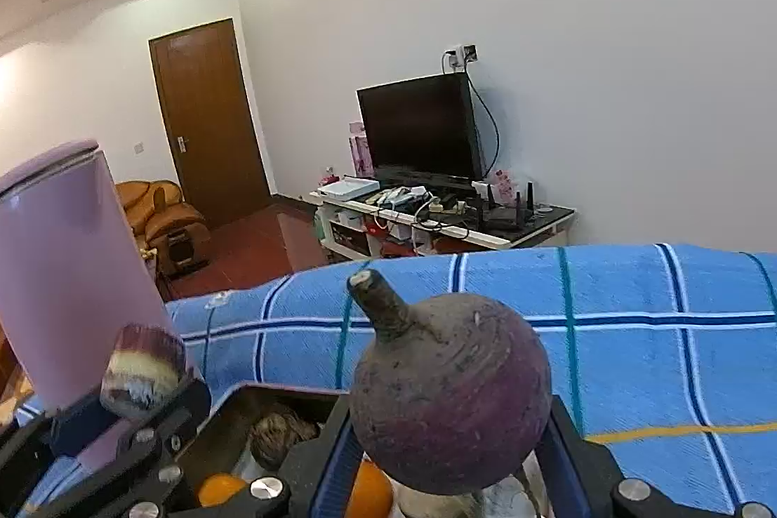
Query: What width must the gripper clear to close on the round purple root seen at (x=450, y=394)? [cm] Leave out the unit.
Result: 4.5
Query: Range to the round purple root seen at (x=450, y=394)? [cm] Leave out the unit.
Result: 8.6
